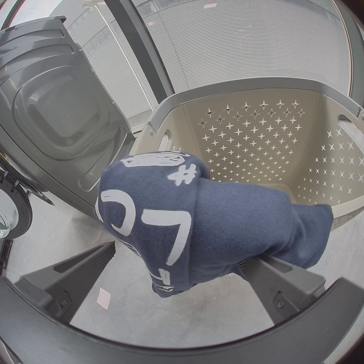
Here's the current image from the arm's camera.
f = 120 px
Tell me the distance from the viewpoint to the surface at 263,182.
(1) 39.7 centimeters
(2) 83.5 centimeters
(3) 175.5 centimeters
1
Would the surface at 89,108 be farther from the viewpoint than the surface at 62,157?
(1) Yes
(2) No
1
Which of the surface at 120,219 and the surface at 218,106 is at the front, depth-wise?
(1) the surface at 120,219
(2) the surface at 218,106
1
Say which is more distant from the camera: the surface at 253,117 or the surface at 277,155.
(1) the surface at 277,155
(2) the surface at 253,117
1
